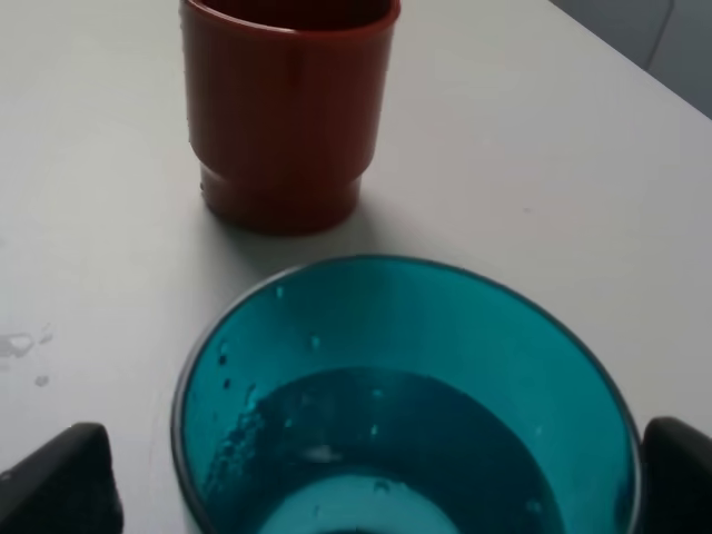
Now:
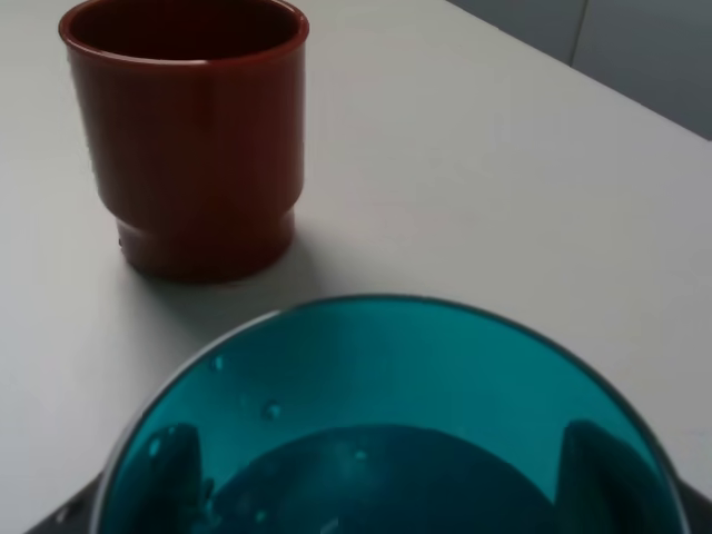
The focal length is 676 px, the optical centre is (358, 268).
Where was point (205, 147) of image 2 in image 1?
[291, 109]
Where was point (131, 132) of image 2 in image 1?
[229, 89]
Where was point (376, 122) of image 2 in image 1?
[447, 105]
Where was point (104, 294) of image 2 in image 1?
[183, 231]
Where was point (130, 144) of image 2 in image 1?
[226, 99]
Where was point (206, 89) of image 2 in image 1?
[300, 57]
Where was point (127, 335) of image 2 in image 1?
[200, 269]
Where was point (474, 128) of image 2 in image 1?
[541, 121]
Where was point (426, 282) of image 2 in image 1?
[474, 259]
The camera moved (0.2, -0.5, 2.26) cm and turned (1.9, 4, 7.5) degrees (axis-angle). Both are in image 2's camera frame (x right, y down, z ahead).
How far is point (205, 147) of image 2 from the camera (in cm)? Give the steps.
Match in image 1: (291, 109)
Lens distortion: small
With the camera's turn undone = (291, 109) rotated by (-1.9, -4, -7.5) degrees = (225, 144)
Disparity in x = 225 − 205 = 20 px
Pixels from centre = 225 − 358 = -133 px
Depth = (focal length × move right − pixels from centre × move ahead) / disparity = (676 × 0.2 − (-133) × 2.26) / 20 = (135.2 − (-300.58)) / 20 = 435.78 / 20 = 21.8 cm
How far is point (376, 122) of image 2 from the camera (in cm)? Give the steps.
Match in image 1: (447, 105)
Lens distortion: small
With the camera's turn undone = (447, 105) rotated by (-1.9, -4, -7.5) degrees = (379, 122)
Disparity in x = 379 − 376 = 3 px, too small to triangulate
Estimated depth ≈ 38.6 cm
